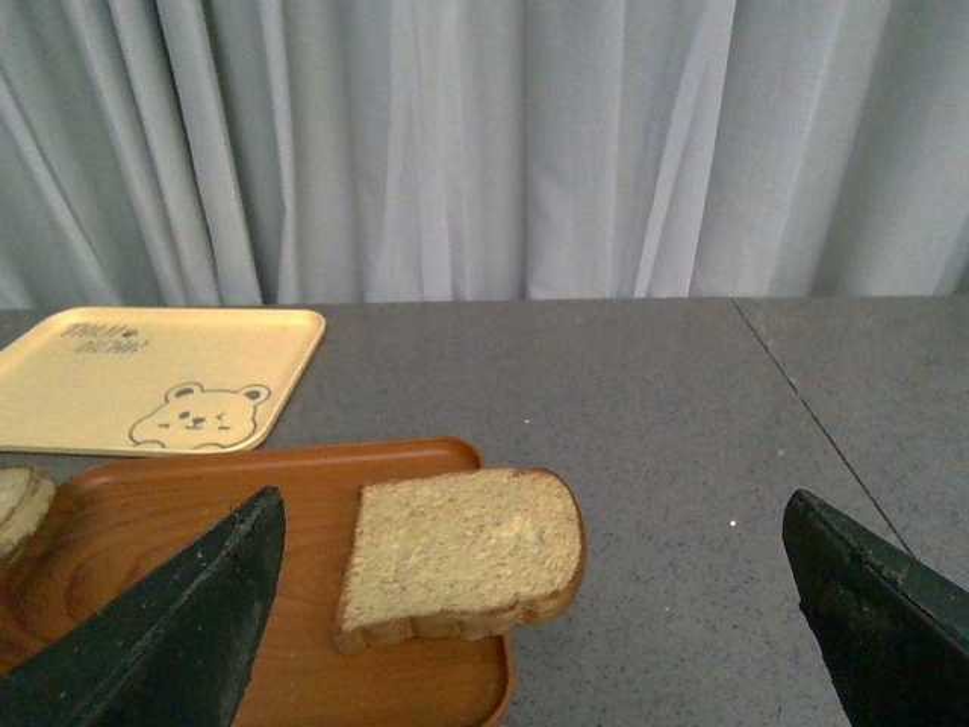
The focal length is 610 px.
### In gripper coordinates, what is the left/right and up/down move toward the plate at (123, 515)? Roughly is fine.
left 26 centimeters, down 23 centimeters

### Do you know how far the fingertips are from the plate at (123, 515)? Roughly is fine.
42 centimeters

